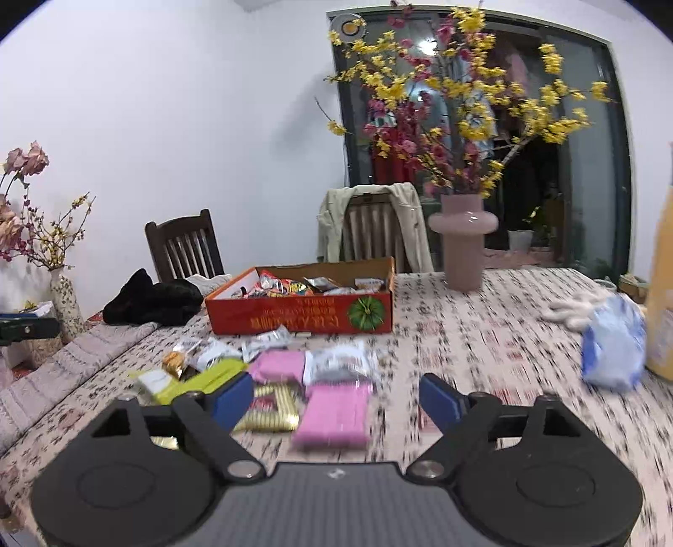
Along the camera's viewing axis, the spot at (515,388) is 31.0 centimeters out.
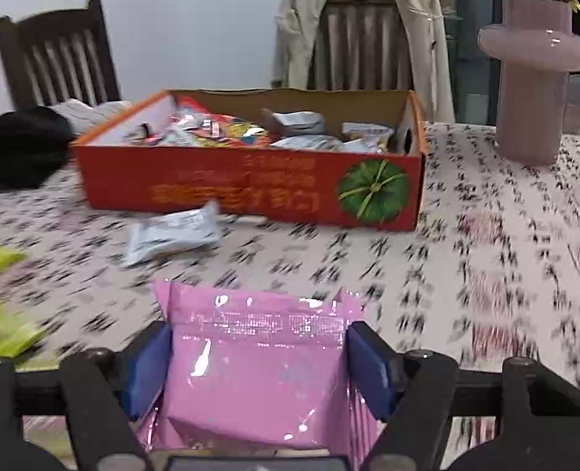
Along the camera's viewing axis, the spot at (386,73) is 130.4 centimeters out.
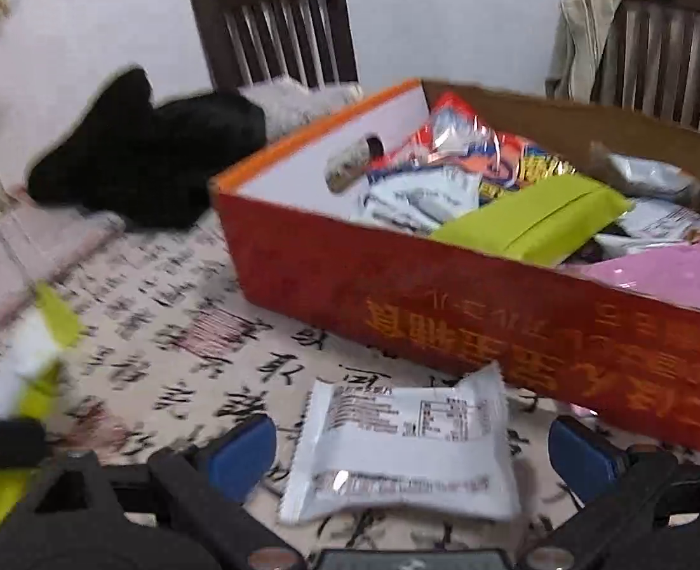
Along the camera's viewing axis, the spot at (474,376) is 17.3 centimeters out.
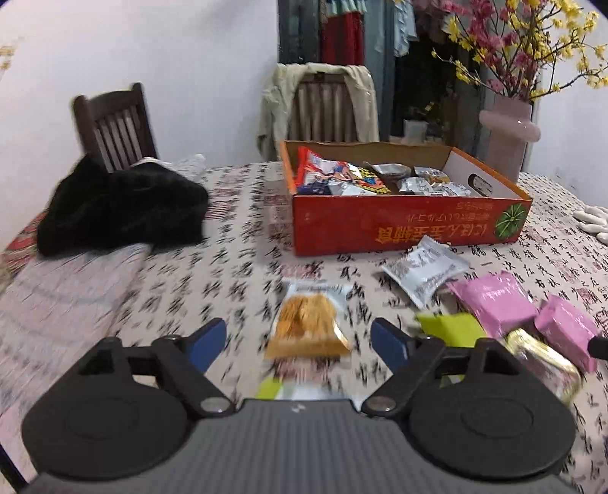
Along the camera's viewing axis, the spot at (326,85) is 112.0 centimeters out.
